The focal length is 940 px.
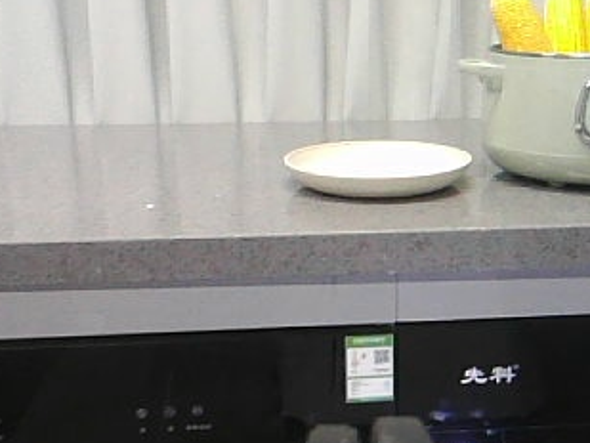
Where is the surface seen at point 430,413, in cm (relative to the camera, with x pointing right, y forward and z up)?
(12.5, 86.2, -17.8)

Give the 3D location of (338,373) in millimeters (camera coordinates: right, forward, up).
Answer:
(40, 851, -138)

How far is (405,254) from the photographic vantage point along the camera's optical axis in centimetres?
81.3

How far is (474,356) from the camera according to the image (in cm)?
85.0

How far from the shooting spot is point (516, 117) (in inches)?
36.99

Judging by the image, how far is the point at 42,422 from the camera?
2.783 ft

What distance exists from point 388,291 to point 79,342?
0.27 meters

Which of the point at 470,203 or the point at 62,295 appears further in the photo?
the point at 470,203

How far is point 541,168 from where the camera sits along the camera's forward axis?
92.7 cm

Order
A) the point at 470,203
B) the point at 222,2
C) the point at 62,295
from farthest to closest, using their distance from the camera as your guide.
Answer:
the point at 222,2, the point at 470,203, the point at 62,295

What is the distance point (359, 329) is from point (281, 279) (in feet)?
0.28

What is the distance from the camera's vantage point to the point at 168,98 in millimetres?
1425

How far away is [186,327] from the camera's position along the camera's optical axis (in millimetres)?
831

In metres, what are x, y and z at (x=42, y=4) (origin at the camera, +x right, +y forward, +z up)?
(-0.355, 1.381, 0.307)

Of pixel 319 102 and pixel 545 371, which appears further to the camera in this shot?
pixel 319 102

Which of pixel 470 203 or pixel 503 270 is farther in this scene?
pixel 470 203

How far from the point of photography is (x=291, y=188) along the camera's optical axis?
3.188 feet

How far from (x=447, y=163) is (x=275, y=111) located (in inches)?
18.14

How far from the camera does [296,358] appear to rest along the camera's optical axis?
845mm

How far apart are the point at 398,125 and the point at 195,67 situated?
308 mm

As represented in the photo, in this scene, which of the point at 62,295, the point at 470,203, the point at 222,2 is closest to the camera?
the point at 62,295

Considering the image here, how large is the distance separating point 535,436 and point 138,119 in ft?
2.61

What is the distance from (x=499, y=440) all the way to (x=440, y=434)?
5.7cm
